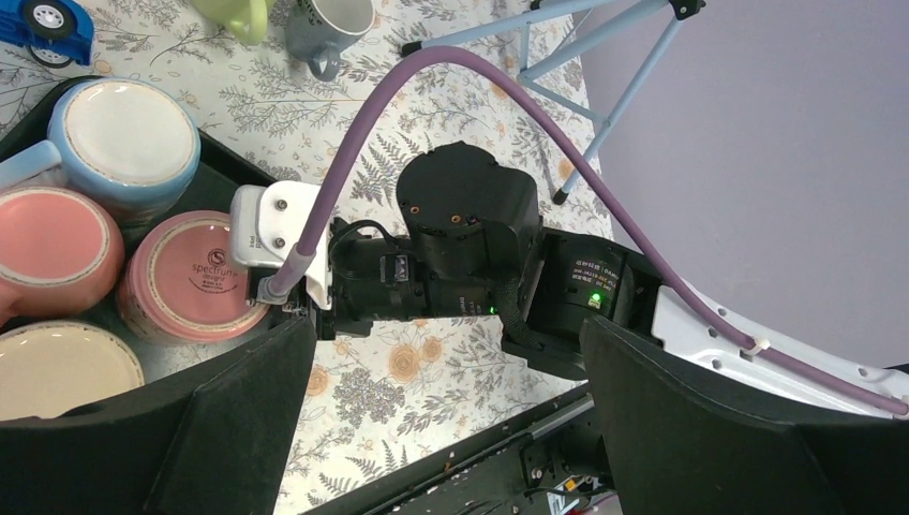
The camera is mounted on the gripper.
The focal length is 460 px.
(1) Could the gripper sweep through the whole right half of the photo and hit the part of the black tray at (x=225, y=172)?
Solution: no
(2) If your eyes travel up the frame, which of the blue toy car at (x=45, y=26) or the pink mug at (x=181, y=292) is the final one they meet?
Solution: the blue toy car
(3) With the gripper at the image centre, which of its sides is less likely to bump the blue toy car at (x=45, y=26), left or right?
Solution: right
